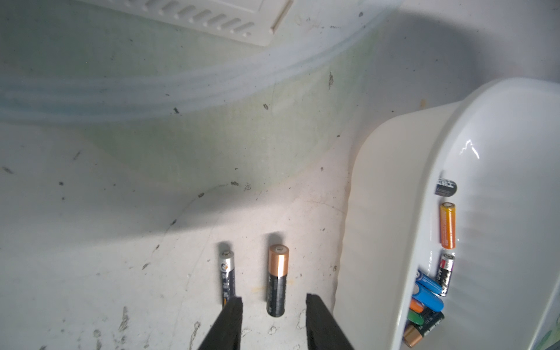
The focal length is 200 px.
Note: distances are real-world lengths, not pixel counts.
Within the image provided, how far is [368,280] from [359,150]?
0.260 feet

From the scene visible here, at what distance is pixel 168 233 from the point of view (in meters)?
0.120

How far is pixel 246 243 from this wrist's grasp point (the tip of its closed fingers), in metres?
0.047

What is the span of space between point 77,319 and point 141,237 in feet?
0.197

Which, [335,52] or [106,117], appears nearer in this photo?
[106,117]

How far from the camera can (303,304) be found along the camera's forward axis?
0.164 meters

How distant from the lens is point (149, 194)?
0.112 m

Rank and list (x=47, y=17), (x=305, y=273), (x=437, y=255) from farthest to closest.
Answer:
(x=437, y=255), (x=305, y=273), (x=47, y=17)

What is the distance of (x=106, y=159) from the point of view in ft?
0.336

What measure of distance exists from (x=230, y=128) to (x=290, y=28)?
6.4 centimetres

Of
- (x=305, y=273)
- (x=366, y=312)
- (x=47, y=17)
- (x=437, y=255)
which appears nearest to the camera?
(x=47, y=17)

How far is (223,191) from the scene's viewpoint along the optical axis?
4.87 inches

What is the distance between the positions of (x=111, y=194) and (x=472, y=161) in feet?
0.930

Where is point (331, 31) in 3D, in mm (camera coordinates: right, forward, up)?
(35, 120, 89)

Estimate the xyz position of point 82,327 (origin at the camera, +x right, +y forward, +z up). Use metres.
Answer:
(-0.116, 0.118, -0.080)

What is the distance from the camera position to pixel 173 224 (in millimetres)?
119

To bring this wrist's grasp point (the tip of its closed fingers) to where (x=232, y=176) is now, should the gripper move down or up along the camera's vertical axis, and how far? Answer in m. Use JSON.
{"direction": "up", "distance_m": 0.056}

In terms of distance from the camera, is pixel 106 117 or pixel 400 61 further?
pixel 400 61

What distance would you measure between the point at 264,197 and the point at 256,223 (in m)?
0.017

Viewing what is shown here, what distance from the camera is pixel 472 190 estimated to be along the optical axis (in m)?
0.190

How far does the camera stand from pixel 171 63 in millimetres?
101

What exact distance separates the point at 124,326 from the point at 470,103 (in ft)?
0.705

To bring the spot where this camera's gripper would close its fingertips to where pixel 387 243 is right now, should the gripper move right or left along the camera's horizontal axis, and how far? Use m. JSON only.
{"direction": "right", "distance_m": 0.060}

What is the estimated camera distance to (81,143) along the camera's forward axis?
98 millimetres

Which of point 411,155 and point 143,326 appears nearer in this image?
point 411,155

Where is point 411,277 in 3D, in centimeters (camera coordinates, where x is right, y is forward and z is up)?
(6.4, 9.1, -3.9)

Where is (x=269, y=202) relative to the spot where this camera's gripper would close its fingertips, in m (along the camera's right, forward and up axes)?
(-0.003, 0.039, 0.040)
